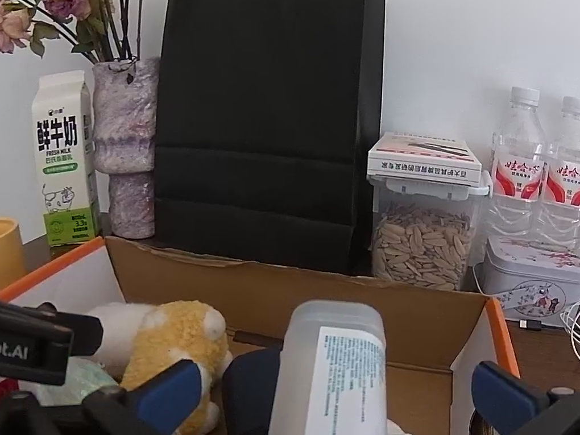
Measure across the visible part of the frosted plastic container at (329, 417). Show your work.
Physical size ≈ 4.0 cm
Edges: (276, 389), (385, 391)
Size in the image = √((385 - 276)² + (391 - 389)²) = 109 px
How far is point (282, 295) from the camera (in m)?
0.313
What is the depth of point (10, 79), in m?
0.639
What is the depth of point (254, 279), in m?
0.313
